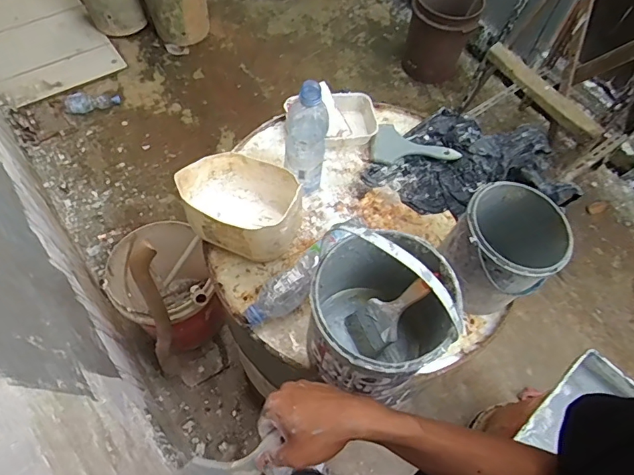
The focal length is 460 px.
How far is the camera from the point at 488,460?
1.369 feet

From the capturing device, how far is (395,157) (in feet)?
2.961

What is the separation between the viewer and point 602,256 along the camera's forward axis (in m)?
1.999

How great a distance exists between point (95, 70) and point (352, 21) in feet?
4.693

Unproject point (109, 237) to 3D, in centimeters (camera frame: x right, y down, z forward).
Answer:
(-84.7, -0.2, 186.4)

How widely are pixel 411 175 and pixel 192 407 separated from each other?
1.125m

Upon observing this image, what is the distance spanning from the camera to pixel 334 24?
8.628 feet

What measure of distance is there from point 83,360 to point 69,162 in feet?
4.650

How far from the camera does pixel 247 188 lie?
2.709 ft

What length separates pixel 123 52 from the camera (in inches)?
94.72

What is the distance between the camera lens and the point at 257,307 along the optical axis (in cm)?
70.6

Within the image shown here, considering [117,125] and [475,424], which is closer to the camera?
[475,424]

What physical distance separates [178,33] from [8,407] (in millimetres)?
2304

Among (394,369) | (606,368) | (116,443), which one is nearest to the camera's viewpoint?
(394,369)

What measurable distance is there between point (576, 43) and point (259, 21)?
5.836ft

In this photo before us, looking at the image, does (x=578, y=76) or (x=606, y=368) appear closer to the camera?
(x=606, y=368)

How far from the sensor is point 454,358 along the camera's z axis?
0.726 meters

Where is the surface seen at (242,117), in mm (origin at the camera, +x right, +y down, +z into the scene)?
(-372, -599, 2284)

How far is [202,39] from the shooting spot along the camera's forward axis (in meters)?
2.497

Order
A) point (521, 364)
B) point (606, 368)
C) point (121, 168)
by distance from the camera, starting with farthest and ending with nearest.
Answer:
point (121, 168)
point (521, 364)
point (606, 368)

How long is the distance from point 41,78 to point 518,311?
247.5cm

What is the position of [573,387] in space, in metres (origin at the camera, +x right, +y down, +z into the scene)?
(0.661, 0.388, 1.174)

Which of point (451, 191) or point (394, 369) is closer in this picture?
point (394, 369)
